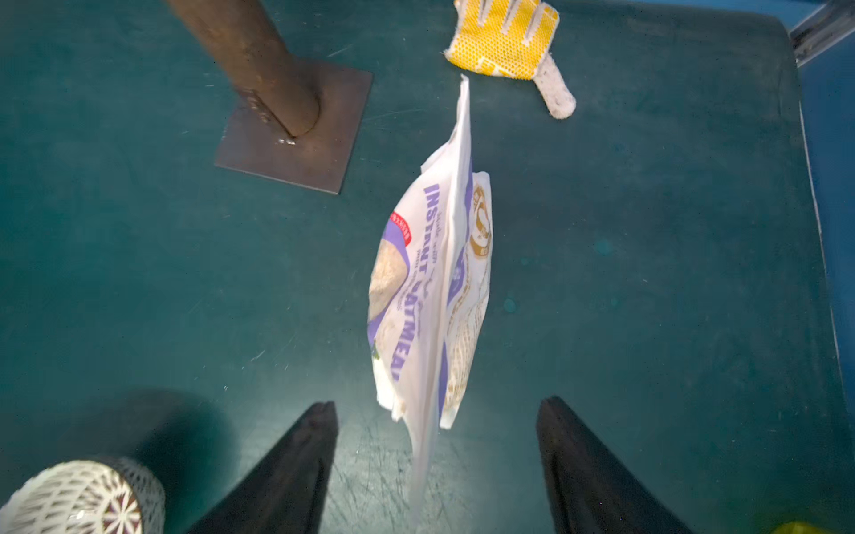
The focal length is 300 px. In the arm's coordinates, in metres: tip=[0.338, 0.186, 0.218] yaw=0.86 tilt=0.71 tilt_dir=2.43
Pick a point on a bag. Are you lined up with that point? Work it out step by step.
Bag: pixel (429, 292)
Spot straight below the gripper: (427, 365)
Offset right in the image ~ 0.001 m
Offset up in the image ~ 0.045 m
Image right, in the arm's axes = (cos(yaw), sin(yaw)) = (cos(0.86), sin(0.86)) = (0.652, 0.758)
Image up, in the arm's axes = (-sin(yaw), cos(yaw)) = (-0.758, 0.652)
Move = offset right * image right + offset up * image up = 0.001 * (0.652, 0.758) + 0.045 * (-0.758, 0.652) = (-0.033, 0.030) m
New position = tip + move = (0.338, 0.186) + (-0.033, 0.030) = (0.305, 0.216) m
Distance to move = sqrt((-0.033)**2 + 0.030**2) = 0.045 m
Lined up (within 0.02 m)? 0.045 >= 0.02, so no
